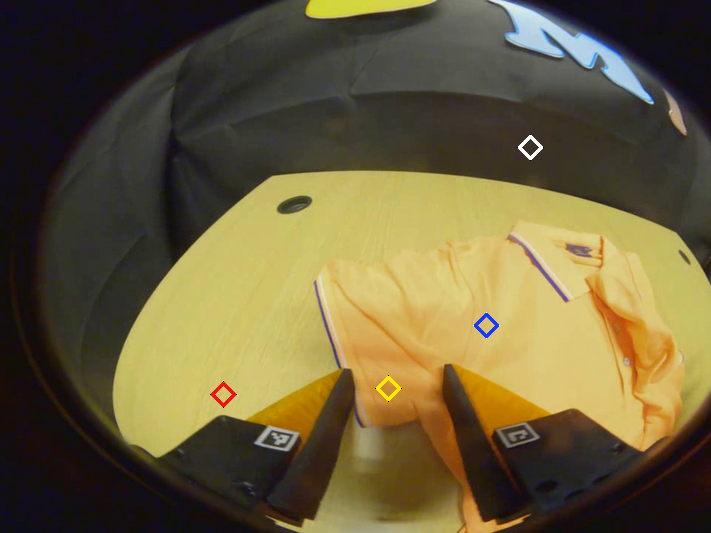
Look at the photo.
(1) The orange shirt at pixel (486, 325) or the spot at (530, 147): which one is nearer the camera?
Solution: the orange shirt at pixel (486, 325)
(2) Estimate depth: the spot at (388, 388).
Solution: about 13.8 cm
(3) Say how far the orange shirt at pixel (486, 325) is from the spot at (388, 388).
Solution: about 9.2 cm
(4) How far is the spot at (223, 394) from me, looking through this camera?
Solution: about 15.2 cm
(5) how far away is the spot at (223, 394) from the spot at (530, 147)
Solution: about 59.2 cm
